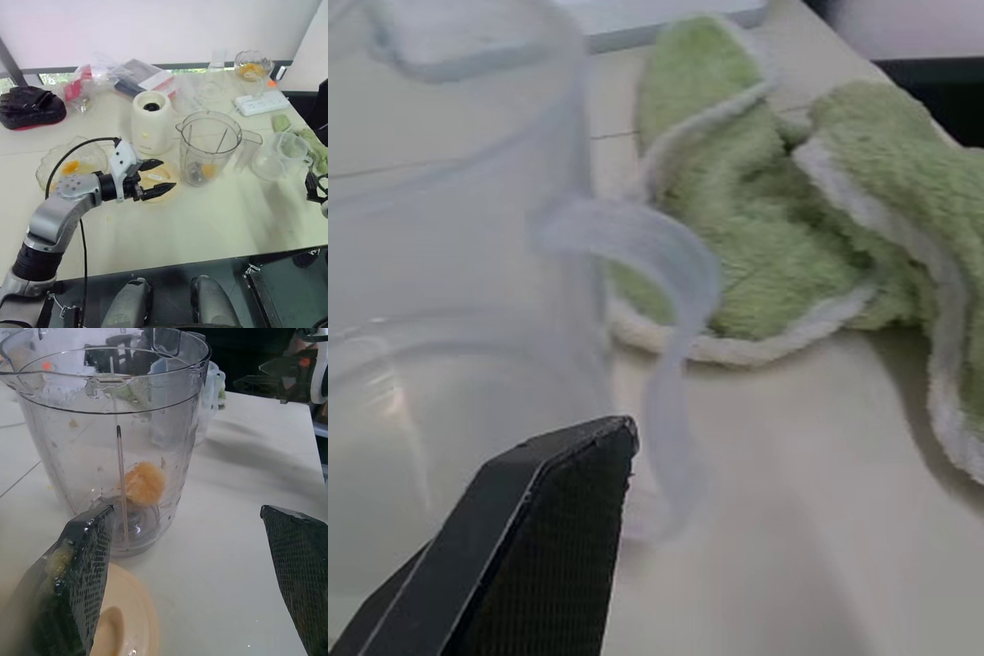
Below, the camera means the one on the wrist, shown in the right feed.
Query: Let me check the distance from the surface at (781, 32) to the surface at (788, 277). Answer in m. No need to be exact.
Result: around 0.24 metres
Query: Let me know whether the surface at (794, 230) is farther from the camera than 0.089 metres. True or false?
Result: true
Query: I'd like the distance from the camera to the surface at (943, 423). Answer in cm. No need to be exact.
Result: around 19 centimetres
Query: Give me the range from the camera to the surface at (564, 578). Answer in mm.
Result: around 76 millimetres
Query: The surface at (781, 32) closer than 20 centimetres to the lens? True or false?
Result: false
